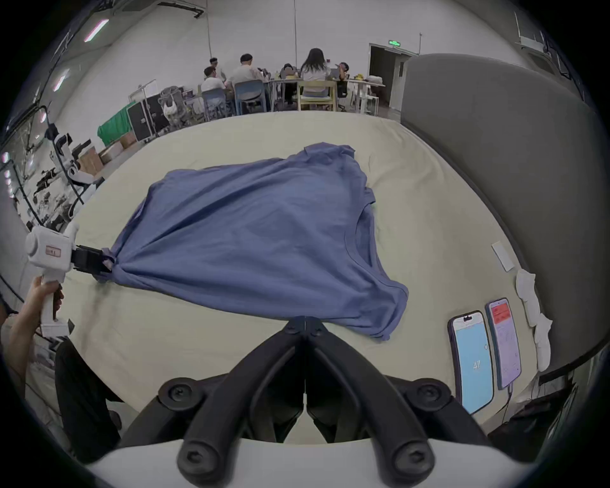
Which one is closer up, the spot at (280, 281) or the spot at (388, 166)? the spot at (280, 281)
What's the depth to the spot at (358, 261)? roughly 24.5 cm
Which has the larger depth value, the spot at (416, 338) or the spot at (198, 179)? the spot at (198, 179)
